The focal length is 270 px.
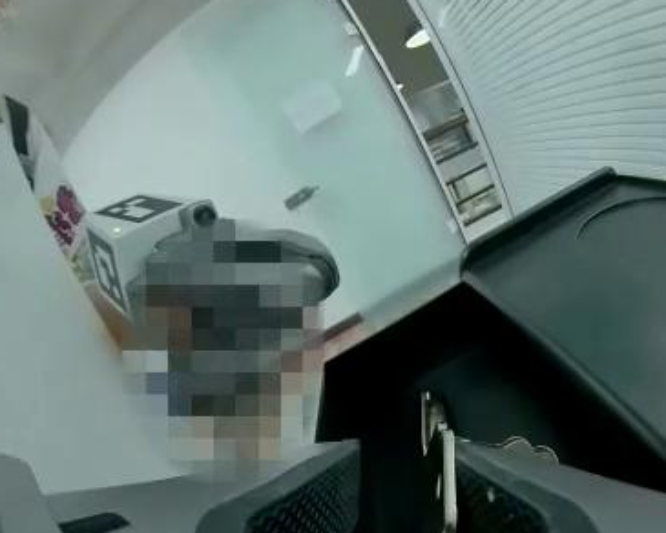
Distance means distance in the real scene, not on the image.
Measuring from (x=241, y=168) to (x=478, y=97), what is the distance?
4.668ft

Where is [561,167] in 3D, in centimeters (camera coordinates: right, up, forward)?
(50.0, 24.8, 48.4)

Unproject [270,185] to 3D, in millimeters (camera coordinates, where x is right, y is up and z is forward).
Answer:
(-386, 499, 1715)

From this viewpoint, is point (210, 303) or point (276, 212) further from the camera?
point (276, 212)

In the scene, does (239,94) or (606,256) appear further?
(239,94)

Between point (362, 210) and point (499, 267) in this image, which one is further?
point (362, 210)

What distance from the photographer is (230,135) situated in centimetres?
166.1

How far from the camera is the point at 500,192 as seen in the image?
0.839 m

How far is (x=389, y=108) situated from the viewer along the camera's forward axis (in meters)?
1.569

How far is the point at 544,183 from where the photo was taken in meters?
0.576

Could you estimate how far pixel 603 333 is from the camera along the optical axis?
63 mm

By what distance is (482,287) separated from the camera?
0.402 ft

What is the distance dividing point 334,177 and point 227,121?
2.491 feet

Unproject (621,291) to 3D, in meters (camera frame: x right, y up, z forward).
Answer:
(0.109, -0.006, 0.070)

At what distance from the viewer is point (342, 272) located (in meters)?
1.850

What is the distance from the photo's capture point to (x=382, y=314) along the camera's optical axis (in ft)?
6.330

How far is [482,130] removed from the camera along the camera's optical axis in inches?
29.72

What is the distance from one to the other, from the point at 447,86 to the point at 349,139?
0.842 metres

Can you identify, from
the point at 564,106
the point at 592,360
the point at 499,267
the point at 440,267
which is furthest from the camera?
the point at 440,267

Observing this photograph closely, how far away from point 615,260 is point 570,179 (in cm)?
59.0

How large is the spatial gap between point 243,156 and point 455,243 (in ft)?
4.909

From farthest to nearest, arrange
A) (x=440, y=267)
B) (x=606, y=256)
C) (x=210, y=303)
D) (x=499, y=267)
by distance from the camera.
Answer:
(x=440, y=267) > (x=210, y=303) > (x=499, y=267) > (x=606, y=256)
